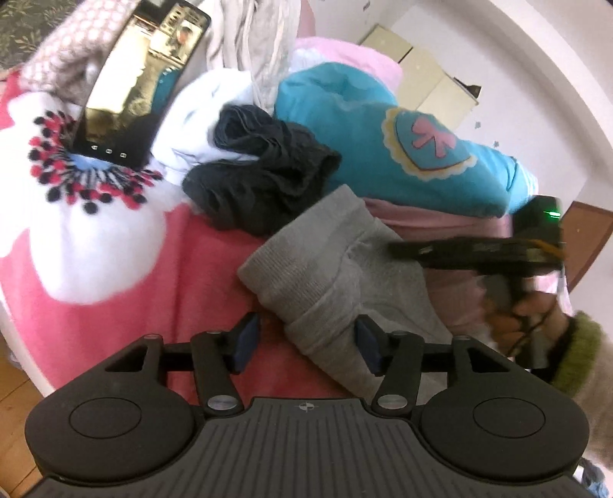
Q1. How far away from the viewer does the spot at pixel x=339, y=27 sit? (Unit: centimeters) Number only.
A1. 142.5

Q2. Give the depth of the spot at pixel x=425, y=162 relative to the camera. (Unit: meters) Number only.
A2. 0.311

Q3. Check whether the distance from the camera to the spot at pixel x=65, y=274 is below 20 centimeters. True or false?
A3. true

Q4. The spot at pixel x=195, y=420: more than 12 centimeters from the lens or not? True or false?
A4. false

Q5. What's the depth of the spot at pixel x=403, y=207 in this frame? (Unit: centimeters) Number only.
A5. 33.4

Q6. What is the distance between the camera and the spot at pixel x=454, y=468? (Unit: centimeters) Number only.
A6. 3.8

